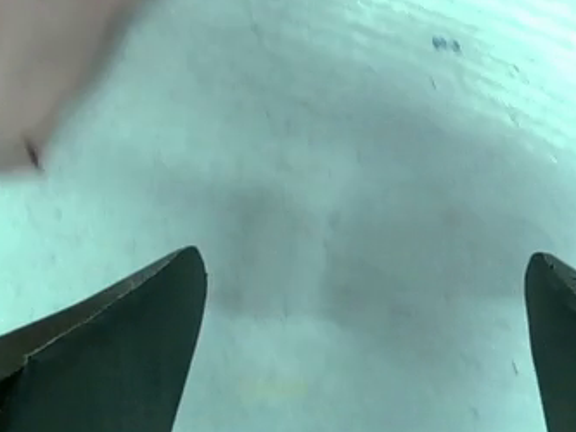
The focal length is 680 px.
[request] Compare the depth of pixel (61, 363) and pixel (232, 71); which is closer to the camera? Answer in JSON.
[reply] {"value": "pixel (61, 363)"}
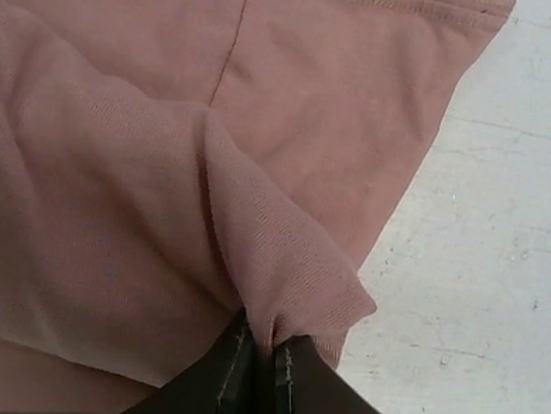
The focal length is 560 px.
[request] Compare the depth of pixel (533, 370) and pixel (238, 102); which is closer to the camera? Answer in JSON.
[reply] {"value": "pixel (238, 102)"}
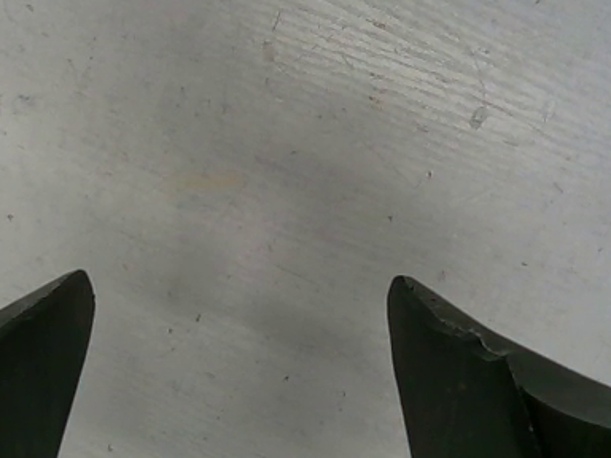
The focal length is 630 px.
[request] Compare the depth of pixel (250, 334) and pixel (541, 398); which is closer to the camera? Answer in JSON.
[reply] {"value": "pixel (541, 398)"}
